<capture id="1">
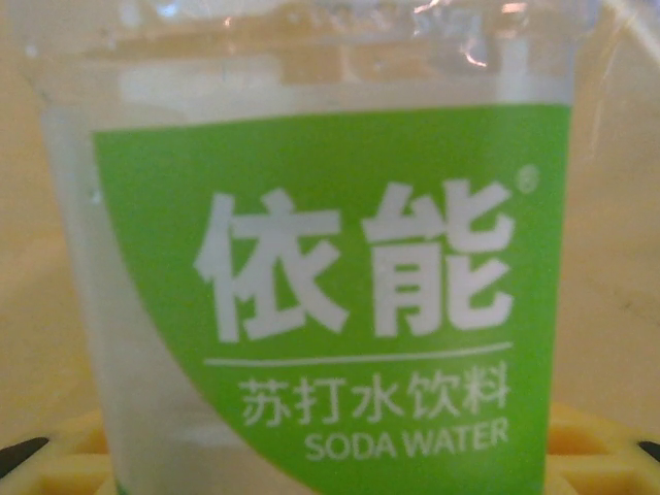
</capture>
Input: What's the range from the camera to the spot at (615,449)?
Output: 2.3 inches
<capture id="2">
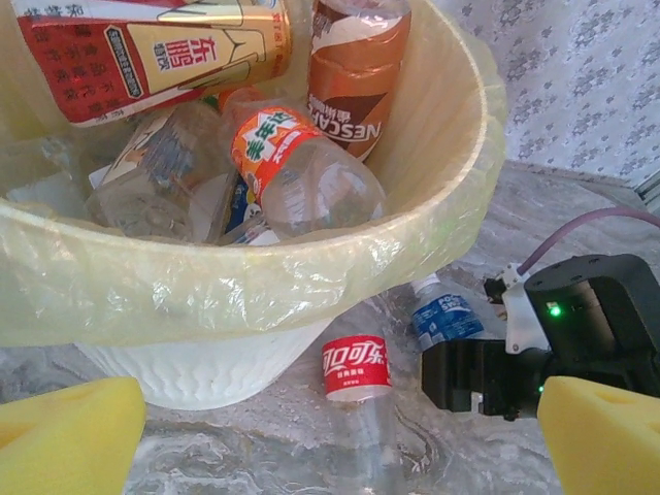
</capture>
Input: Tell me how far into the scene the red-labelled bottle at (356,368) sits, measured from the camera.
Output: 14.3 inches
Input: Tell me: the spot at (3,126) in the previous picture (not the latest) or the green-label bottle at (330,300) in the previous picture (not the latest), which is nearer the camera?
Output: the green-label bottle at (330,300) in the previous picture (not the latest)
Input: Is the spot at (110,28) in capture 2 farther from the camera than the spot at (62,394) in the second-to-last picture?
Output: yes
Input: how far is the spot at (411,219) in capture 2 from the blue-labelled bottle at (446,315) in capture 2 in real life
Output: 11.7 inches
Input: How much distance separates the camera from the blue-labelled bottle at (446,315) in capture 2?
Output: 16.2 inches
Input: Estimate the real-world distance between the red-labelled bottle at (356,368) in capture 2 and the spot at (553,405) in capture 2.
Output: 11.3 inches
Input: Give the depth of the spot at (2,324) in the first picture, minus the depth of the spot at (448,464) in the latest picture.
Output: -8.7 inches
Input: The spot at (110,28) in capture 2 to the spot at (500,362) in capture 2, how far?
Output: 13.7 inches
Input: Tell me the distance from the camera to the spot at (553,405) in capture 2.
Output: 3.4 inches
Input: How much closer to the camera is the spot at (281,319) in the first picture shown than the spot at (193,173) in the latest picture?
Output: 8.7 inches
